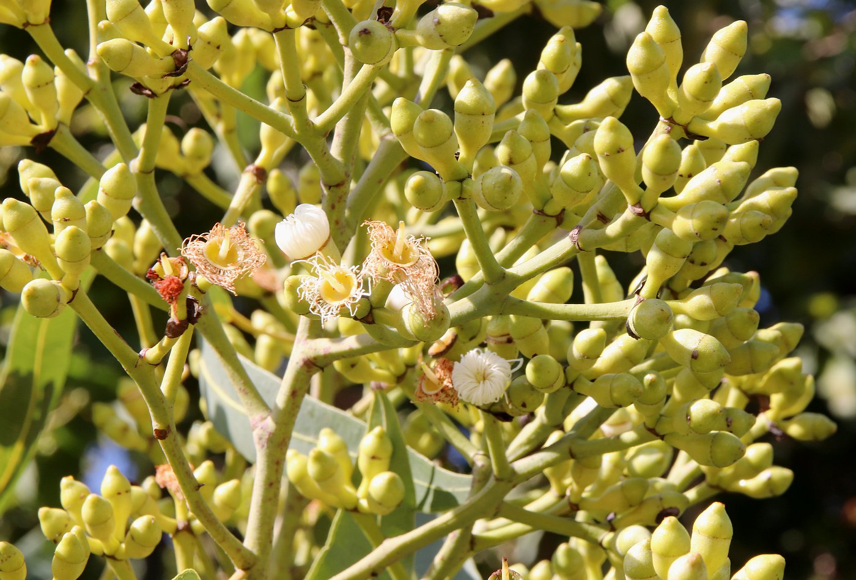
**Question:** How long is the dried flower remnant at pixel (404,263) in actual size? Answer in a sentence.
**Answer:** At full length, the dried flower remnant at pixel (404,263) measures close to 1.2 cm.

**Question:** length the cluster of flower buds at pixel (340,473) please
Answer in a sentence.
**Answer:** Taking its longest dimension, the cluster of flower buds at pixel (340,473) measures about 1.4 cm.

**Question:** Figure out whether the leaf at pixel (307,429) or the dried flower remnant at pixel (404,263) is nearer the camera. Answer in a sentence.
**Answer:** Between the dried flower remnant at pixel (404,263) and the leaf at pixel (307,429), the lens is nearest to the dried flower remnant.

